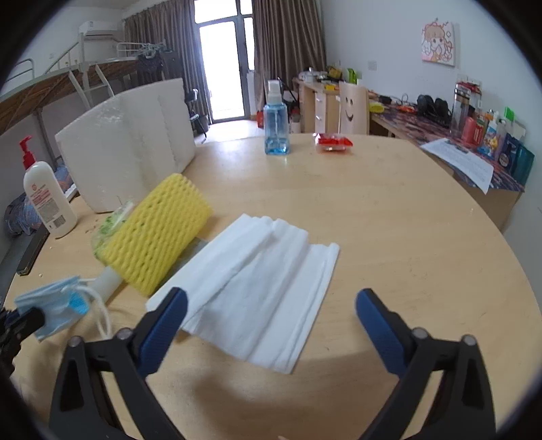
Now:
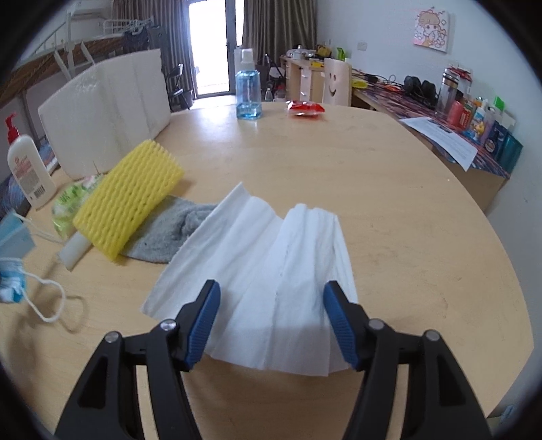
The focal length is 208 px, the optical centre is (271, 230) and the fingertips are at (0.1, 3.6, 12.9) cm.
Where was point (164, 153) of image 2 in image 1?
[192, 187]
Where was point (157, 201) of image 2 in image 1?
[188, 238]
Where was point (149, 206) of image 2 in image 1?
[182, 243]
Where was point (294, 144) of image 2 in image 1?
[327, 183]
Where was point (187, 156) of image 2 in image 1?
[218, 194]
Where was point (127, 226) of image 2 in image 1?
[162, 263]
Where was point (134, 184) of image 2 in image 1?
[166, 219]
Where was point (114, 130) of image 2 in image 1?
[140, 164]
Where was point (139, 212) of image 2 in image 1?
[172, 248]
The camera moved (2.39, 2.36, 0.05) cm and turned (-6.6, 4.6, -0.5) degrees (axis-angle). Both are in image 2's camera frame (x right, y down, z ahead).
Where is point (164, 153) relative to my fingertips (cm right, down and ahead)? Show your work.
In image 1: (192, 187)
Lens distortion: too large to triangulate
Depth ~ 17.4 cm
Right of the camera ~ -10.5 cm
Down from the camera ~ -7.6 cm
From the fingertips = (right, down, depth) - fingertips = (-10.5, -7.6, 17.4) - (0.1, 3.6, 12.9) = (-10.6, -11.2, 4.5) cm
Between the fingers? no
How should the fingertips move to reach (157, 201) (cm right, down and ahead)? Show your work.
In image 1: (188, 238)
Lens distortion: too large to triangulate
Depth ~ 16.3 cm
Right of the camera ~ -10.2 cm
Down from the camera ~ -2.6 cm
From the fingertips = (right, down, depth) - fingertips = (-10.2, -2.6, 16.3) - (0.1, 3.6, 12.9) = (-10.3, -6.2, 3.4) cm
Between the fingers? no
